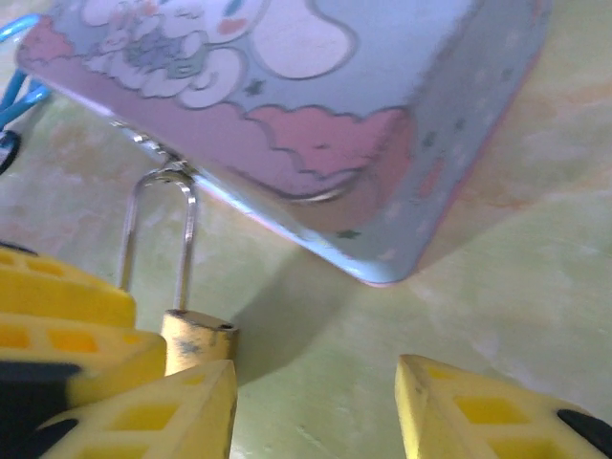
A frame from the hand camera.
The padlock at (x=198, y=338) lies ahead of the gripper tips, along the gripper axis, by 4 centimetres.
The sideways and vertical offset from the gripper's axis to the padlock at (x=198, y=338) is 4 centimetres left and 2 centimetres down.
